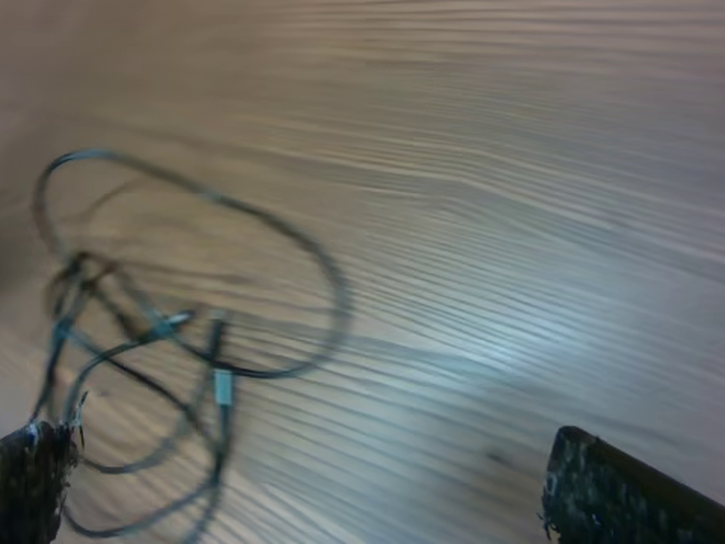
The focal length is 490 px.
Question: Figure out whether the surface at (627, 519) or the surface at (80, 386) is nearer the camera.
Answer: The surface at (627, 519)

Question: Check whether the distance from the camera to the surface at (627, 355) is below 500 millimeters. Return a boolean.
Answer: True

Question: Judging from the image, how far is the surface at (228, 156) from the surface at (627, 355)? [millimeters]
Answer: 295 millimeters

